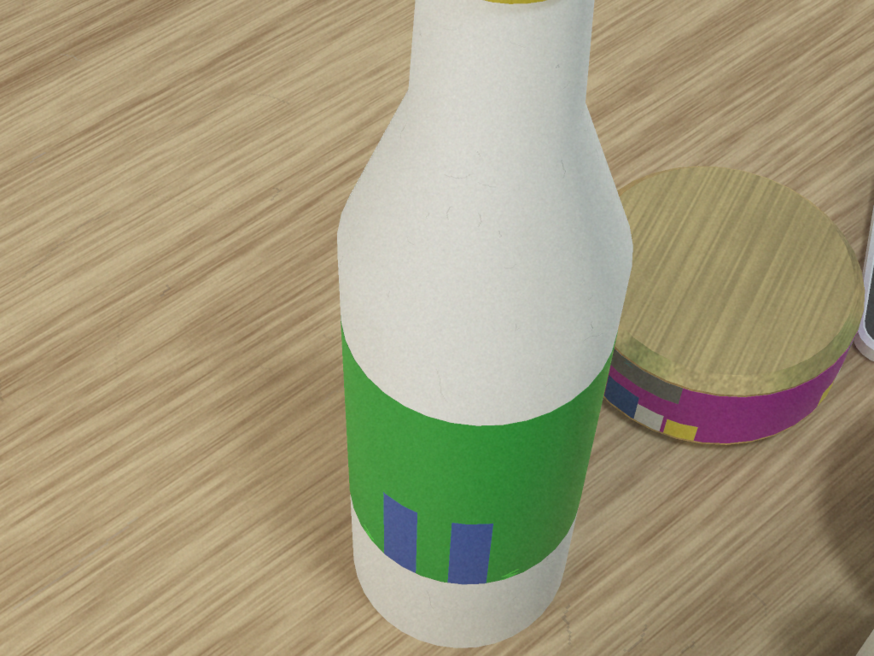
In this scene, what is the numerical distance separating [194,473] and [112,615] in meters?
0.05

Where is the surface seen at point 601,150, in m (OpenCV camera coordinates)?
(0.031, -0.033, 0.268)

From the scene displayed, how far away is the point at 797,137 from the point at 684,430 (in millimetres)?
137

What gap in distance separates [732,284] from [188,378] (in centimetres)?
16.5

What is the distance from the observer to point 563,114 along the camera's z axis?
24.2cm

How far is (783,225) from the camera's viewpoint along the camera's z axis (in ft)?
1.40

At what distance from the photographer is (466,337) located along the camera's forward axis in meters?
0.27

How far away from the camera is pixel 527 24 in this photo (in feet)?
0.73

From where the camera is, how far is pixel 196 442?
1.372 feet

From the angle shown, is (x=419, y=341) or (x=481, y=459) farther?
(x=481, y=459)

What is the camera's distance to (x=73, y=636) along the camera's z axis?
38.3cm

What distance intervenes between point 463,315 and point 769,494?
0.595 ft

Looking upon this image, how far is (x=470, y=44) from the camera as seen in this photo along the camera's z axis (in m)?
0.23

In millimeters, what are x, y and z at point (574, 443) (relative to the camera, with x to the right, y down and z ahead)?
(30, 25, 313)

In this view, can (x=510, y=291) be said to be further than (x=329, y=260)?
No

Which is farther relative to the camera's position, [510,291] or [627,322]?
[627,322]

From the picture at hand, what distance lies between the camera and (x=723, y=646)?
386 millimetres
